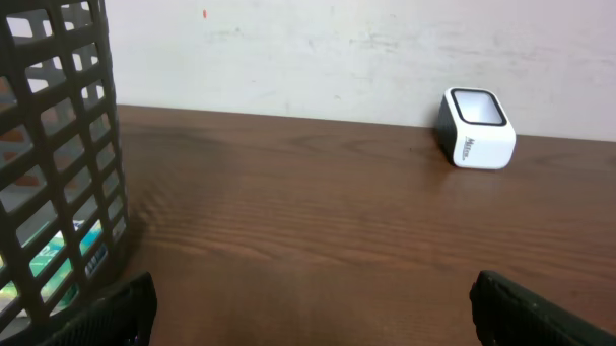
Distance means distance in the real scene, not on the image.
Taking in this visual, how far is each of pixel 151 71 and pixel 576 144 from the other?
76.4cm

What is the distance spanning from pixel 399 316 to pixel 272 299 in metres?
0.108

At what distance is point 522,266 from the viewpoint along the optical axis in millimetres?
329

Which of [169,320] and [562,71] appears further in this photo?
[562,71]

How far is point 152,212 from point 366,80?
391mm

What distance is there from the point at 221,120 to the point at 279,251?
324 millimetres

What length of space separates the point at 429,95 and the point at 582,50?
242mm

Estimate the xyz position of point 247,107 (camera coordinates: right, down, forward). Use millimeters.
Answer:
(-110, -119, 599)

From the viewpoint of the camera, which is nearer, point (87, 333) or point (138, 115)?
point (87, 333)

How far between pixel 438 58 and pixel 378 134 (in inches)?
6.20

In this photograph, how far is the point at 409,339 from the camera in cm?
25.9

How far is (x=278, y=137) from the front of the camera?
0.533 metres

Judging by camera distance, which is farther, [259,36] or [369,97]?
[369,97]

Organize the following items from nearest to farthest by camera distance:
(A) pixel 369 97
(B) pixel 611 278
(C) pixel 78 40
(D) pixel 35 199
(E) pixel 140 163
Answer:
(D) pixel 35 199
(C) pixel 78 40
(B) pixel 611 278
(E) pixel 140 163
(A) pixel 369 97

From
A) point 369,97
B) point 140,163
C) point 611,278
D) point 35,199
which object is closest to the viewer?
point 35,199

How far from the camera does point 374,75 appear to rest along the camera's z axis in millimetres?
557

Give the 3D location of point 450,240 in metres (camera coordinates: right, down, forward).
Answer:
(0.153, 0.073, 0.353)

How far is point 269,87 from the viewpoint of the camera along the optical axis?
1.892 feet

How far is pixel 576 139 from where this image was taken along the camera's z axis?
59.8cm

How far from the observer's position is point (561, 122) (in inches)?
23.02

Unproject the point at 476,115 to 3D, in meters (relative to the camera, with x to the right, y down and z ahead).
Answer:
(0.246, -0.084, 0.476)

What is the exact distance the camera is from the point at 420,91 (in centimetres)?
56.7

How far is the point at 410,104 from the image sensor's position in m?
0.580
